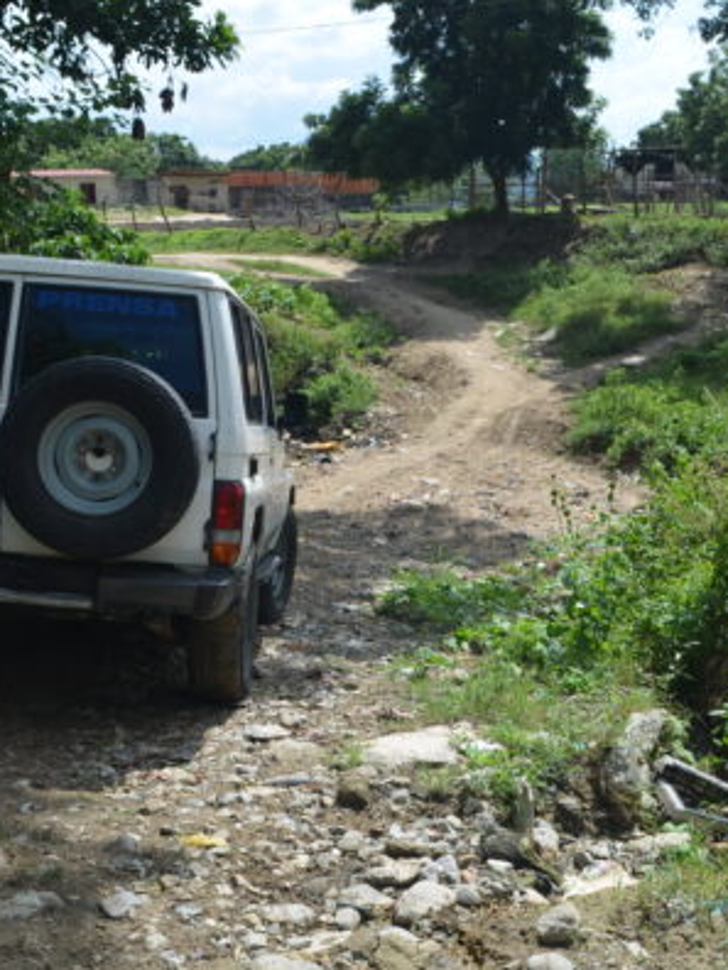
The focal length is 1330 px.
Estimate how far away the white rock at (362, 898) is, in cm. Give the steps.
Opposite edges: (342, 888), (388, 910)
Physical size ≈ 18.4 cm
Apparent size = √((388 - 342)² + (910 - 888)²) = 51 px
Distance = focal length · physical size / apparent size = 1330 · 18.4 / 51 = 479.8 cm
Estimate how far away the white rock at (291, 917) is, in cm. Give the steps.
Opposite edges: (261, 915), (316, 915)
Physical size ≈ 19.4 cm
Apparent size = 316 - 261 = 55 px
Distance = focal length · physical size / apparent size = 1330 · 19.4 / 55 = 469.1 cm
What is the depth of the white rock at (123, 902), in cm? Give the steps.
Opposite edges: (98, 902), (146, 902)
Physical size ≈ 16.3 cm
Apparent size = 146 - 98 = 48 px
Distance = focal length · physical size / apparent size = 1330 · 16.3 / 48 = 451.6 cm
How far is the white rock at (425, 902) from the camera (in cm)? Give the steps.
Opposite edges: (396, 922), (449, 886)
Physical size ≈ 22.7 cm
Apparent size = √((449 - 396)² + (922 - 886)²) = 64 px
Distance = focal length · physical size / apparent size = 1330 · 22.7 / 64 = 471.7 cm
